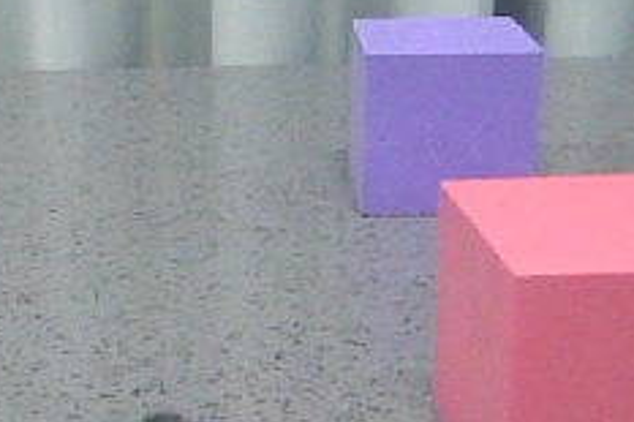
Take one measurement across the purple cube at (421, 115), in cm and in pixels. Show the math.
True size ≈ 6.3 cm
Edge pixels: (355, 115), (540, 115)
Size in pixels = 540 - 355 = 185 px
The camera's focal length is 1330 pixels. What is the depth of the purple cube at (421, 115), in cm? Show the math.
Depth = focal length × true size / size in pixels = 1330 × 6.3 / 185 = 45.3 cm
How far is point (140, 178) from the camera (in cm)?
52.6
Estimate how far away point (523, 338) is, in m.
0.275
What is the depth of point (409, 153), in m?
0.471
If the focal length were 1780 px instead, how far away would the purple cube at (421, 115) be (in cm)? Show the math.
Depth = focal length × true size / size in pixels = 1780 × 6.3 / 185 = 60.6 cm
